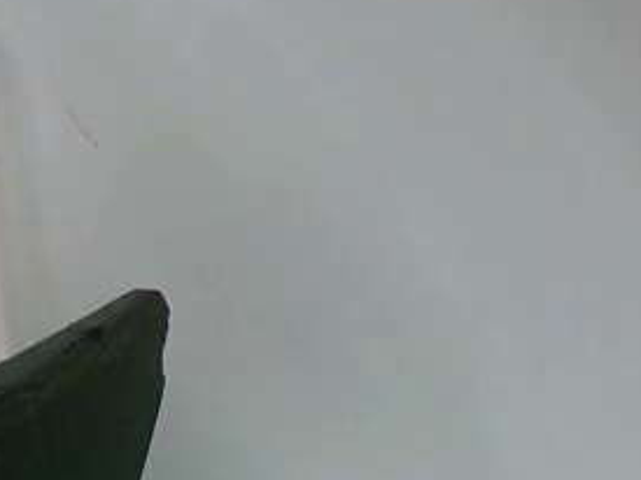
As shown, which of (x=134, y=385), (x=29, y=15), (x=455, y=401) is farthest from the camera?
(x=29, y=15)

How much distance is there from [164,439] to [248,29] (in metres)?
0.197

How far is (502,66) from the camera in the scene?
43.8 cm

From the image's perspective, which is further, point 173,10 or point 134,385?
point 173,10

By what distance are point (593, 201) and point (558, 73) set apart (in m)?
0.066

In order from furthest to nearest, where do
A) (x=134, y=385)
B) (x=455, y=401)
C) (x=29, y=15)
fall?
(x=29, y=15) → (x=455, y=401) → (x=134, y=385)

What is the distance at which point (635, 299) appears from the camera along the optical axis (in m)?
0.419

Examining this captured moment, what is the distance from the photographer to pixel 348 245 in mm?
432

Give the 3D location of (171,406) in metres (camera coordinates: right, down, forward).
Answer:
(-0.066, 0.075, 0.427)

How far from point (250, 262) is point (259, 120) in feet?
0.224

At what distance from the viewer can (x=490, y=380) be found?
1.375 ft

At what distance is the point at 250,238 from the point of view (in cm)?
43.5

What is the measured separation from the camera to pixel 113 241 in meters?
0.439

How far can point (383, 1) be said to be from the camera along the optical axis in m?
0.446

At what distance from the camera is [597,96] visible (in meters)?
0.433

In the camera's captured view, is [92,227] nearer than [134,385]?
No

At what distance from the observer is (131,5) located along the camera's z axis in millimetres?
454

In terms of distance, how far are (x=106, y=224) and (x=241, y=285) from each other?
0.227 feet

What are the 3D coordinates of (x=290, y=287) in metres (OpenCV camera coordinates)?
(-0.013, 0.022, 0.431)

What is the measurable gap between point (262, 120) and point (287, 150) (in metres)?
0.019

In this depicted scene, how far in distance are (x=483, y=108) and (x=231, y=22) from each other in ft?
0.427

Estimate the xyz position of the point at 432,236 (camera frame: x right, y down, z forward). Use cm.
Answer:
(5.3, -0.2, 43.0)
